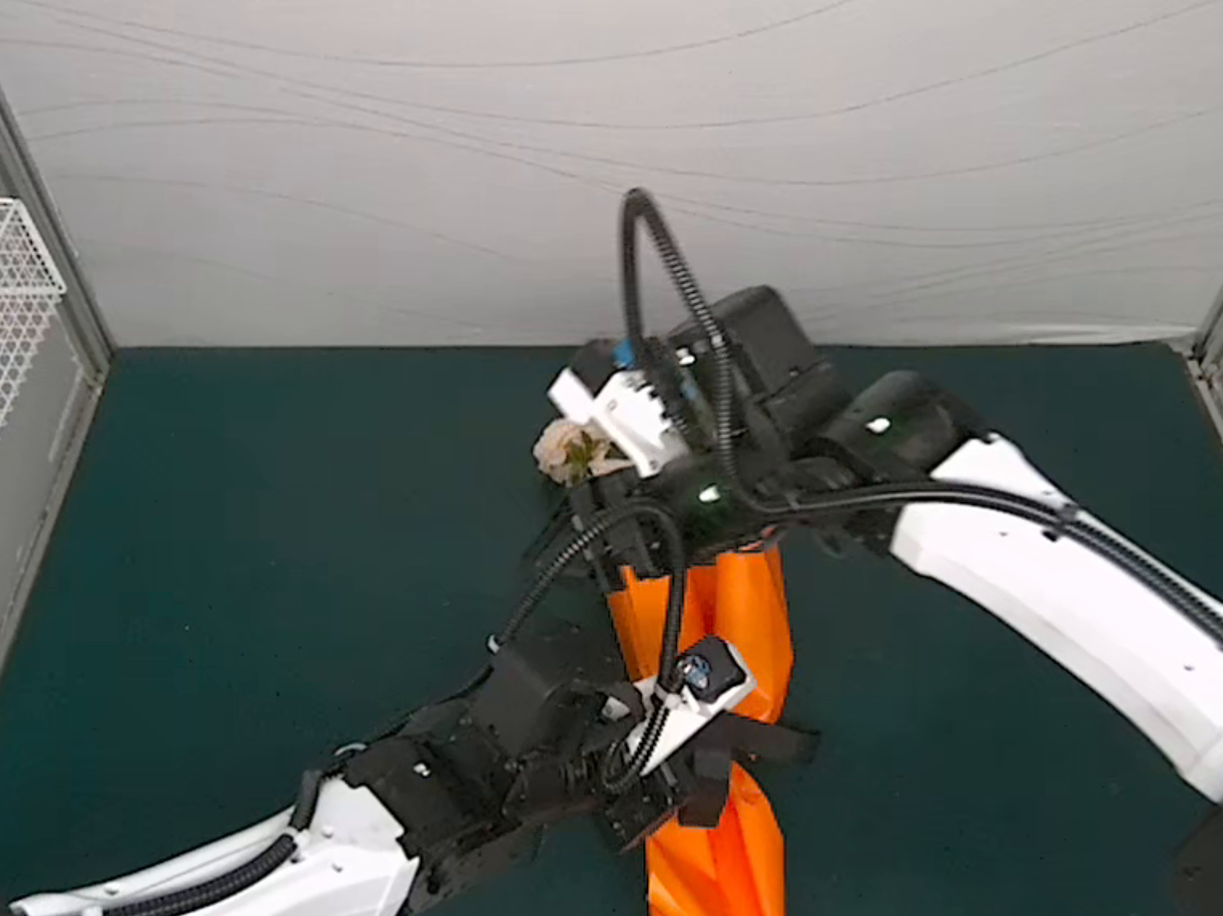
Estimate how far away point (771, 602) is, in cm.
93.6
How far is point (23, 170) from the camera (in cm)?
106.9
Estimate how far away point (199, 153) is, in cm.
107.3
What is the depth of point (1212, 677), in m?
0.49
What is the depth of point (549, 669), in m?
0.62
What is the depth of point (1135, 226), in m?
1.17
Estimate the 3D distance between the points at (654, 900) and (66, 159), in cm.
83.1
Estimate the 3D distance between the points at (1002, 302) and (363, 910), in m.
0.95
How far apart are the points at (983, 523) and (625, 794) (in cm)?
30.4
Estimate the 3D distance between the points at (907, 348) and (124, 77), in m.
0.80
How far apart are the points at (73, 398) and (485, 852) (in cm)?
84.4
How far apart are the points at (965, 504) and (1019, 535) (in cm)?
2.7
